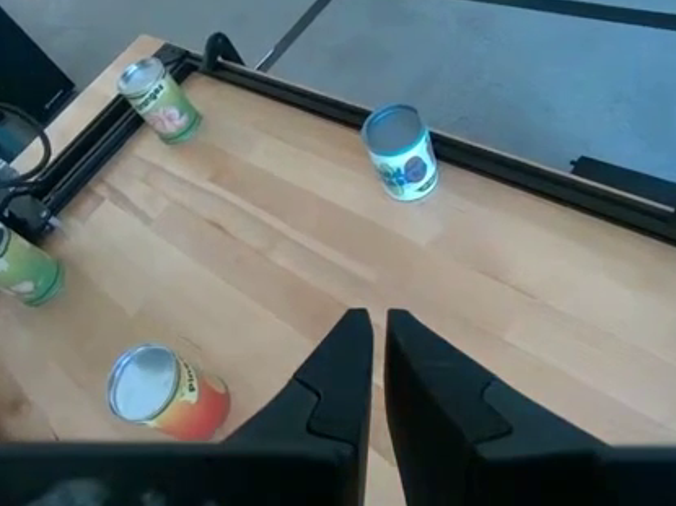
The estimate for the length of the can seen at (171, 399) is 114 mm.
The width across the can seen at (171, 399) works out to 60 mm.
